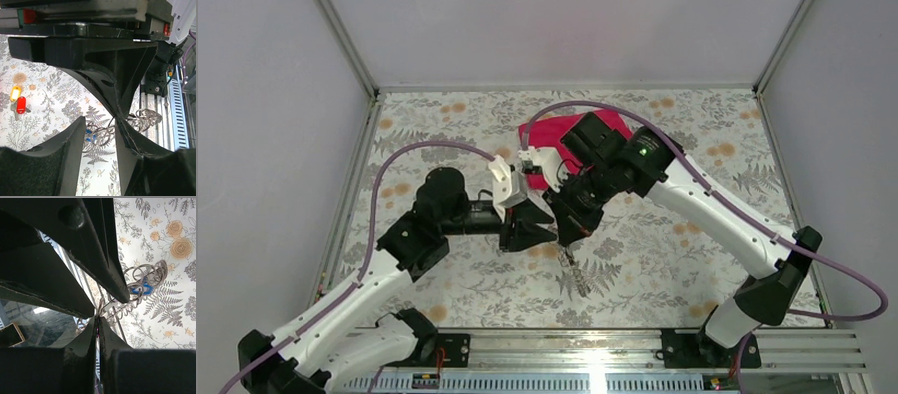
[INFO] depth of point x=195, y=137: 418 millimeters.
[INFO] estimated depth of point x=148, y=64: 139 millimeters.
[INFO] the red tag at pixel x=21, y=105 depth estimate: 429 millimeters.
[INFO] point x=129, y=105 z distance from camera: 157 millimeters.
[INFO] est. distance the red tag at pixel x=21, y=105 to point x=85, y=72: 394 millimeters.
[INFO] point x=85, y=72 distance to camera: 90 millimeters.
